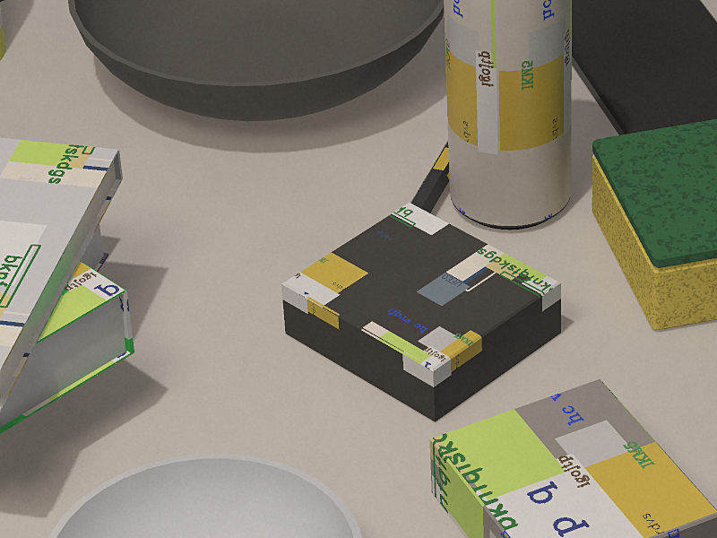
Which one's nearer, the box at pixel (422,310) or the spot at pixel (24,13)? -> the box at pixel (422,310)
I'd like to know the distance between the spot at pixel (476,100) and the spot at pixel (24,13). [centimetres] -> It's about 30.0 cm.
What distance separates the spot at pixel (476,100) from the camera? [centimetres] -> That's 111.1 cm.
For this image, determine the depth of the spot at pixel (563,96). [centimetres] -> 111.9 cm.
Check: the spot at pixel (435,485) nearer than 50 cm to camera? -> No.
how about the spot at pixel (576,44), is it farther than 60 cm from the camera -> Yes.
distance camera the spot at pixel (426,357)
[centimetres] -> Depth: 104.0 cm.
